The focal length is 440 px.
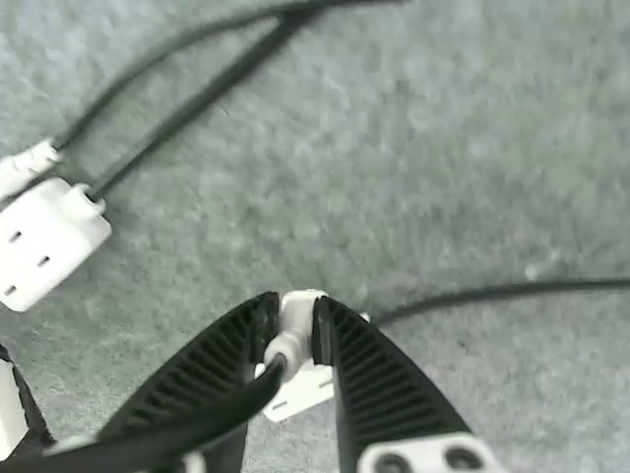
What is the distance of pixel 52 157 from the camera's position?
15.9 cm

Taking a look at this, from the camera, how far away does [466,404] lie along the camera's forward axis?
19.9cm

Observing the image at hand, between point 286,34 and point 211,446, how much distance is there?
0.387 ft

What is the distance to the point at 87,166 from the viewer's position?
162 mm

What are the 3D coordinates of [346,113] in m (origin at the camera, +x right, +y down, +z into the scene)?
(0.007, -0.041, 0.148)

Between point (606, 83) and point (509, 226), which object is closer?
point (606, 83)

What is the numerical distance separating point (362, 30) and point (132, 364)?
0.169m

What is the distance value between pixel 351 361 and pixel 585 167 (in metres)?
0.110

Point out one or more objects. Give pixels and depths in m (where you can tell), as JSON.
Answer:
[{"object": "white plug", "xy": [298, 334]}, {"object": "socket block", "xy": [47, 247], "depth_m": 0.156}, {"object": "thin cord", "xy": [493, 293]}, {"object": "small plug", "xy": [26, 163], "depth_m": 0.156}]

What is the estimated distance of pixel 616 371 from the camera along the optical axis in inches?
7.33

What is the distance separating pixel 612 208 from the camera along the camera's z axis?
0.157 m

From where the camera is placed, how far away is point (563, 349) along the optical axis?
0.183 m

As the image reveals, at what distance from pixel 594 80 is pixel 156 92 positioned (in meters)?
0.141

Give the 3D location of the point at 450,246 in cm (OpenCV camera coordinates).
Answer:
(4.7, 0.4, 16.7)

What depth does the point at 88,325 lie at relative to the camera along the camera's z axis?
0.636ft

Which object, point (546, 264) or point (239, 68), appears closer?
point (239, 68)

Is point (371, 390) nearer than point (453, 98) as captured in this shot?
Yes

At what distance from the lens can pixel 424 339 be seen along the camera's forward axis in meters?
0.186
